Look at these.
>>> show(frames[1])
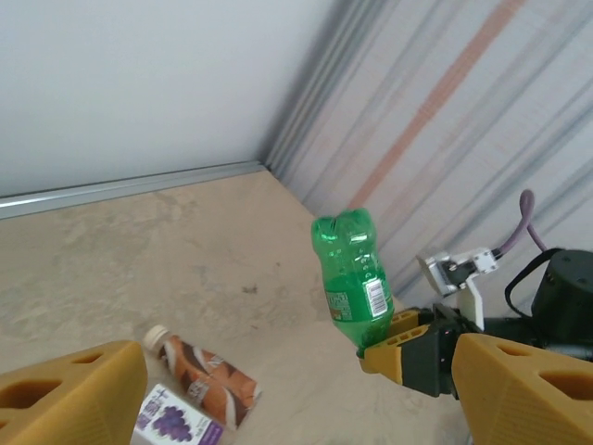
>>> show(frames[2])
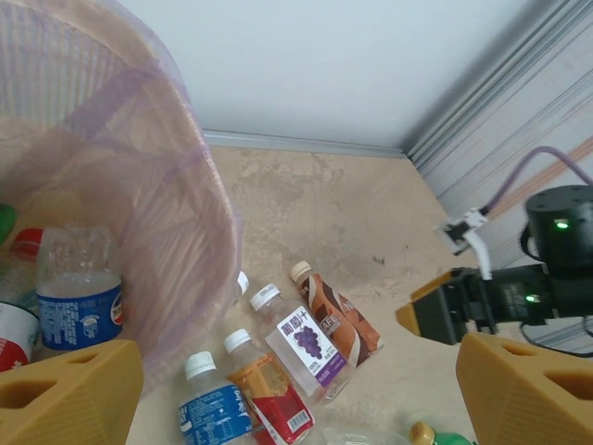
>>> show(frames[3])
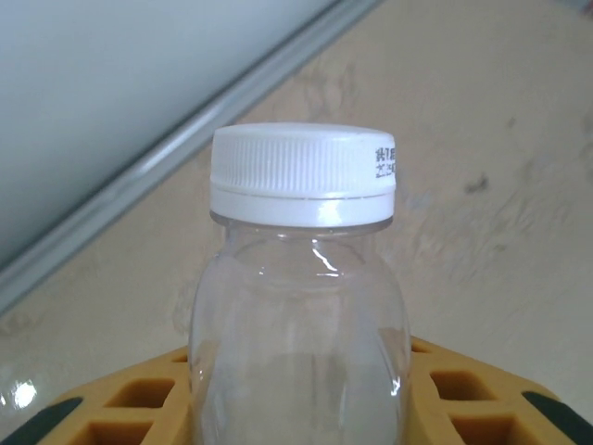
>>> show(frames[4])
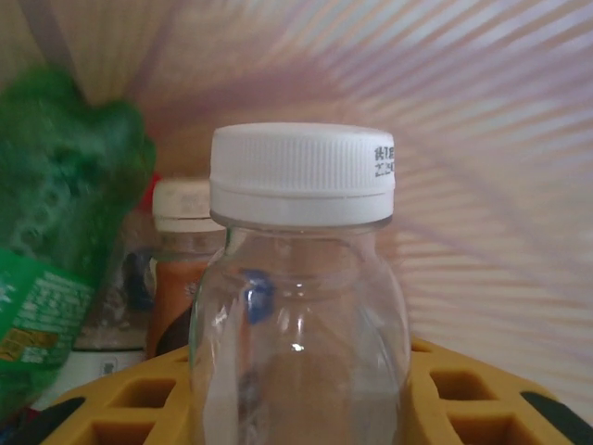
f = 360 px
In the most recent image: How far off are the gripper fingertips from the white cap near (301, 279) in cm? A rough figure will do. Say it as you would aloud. Three centimetres
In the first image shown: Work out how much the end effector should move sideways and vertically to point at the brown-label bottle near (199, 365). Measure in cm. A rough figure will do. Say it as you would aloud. Twelve centimetres left and twenty-eight centimetres down
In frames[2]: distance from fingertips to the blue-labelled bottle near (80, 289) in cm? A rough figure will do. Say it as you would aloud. Twenty-three centimetres
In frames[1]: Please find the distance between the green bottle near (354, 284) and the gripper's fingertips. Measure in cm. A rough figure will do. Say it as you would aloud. Twenty-five centimetres
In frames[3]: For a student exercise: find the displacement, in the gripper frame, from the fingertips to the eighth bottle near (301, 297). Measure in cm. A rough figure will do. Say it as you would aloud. Zero centimetres right, three centimetres up and one centimetre back
